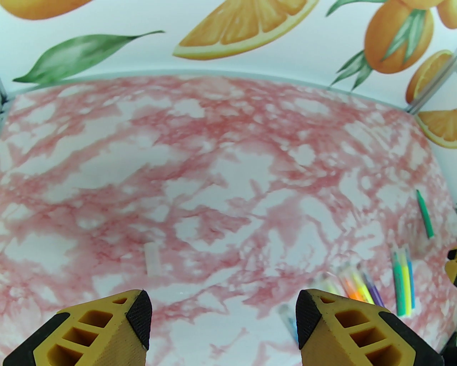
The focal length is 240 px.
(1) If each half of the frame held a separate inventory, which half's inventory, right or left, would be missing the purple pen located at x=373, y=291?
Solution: left
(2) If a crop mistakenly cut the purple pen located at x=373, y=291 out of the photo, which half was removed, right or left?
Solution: right
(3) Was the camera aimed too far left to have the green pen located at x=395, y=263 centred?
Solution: yes
